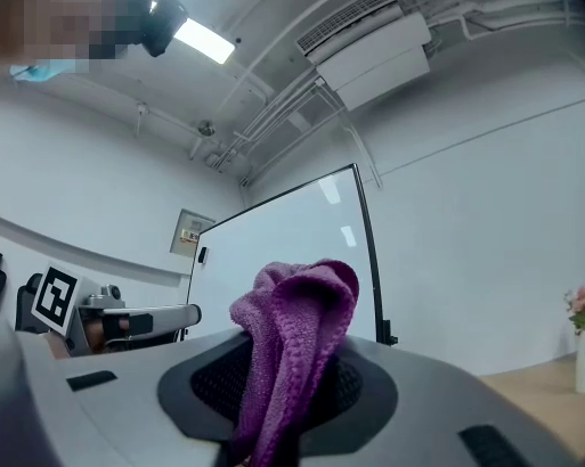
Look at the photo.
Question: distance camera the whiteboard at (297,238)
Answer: 70.9 centimeters

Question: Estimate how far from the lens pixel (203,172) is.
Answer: 221.8 centimeters

